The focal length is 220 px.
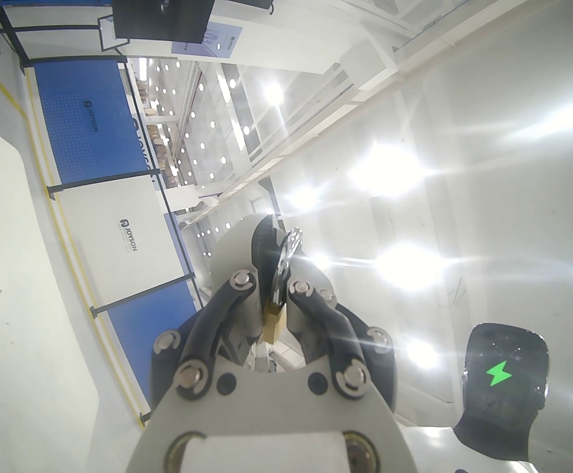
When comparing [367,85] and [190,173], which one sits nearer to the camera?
[367,85]

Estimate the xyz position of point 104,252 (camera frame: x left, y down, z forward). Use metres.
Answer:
(2.043, 0.199, 2.427)

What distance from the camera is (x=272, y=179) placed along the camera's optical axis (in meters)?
7.120

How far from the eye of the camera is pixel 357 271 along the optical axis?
19.207 ft

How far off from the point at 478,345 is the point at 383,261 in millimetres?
5253

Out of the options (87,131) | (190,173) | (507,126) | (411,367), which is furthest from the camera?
(190,173)

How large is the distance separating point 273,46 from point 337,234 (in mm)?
4366

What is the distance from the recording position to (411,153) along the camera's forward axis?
4276 millimetres

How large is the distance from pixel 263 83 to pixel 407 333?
24.502 ft

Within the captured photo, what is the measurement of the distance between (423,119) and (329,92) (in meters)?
2.053

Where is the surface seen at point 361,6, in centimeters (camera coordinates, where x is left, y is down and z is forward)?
(-135.1, -373.9, 319.7)

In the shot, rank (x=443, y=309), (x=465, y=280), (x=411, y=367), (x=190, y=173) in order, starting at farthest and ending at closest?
(x=190, y=173) → (x=411, y=367) → (x=443, y=309) → (x=465, y=280)

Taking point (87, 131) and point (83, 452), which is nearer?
point (83, 452)

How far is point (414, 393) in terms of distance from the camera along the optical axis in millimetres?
5537

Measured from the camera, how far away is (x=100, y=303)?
2409 mm

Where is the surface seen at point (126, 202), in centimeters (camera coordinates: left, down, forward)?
(184.2, -40.2, 253.4)

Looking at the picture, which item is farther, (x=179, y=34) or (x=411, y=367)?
(x=411, y=367)

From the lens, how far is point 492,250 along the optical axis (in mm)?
3621

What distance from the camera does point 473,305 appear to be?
160.75 inches

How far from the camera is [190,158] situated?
819.3 cm

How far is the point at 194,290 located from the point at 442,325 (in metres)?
5.323

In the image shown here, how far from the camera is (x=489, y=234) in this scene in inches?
142.23

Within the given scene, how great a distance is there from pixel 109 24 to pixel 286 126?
4.413 m
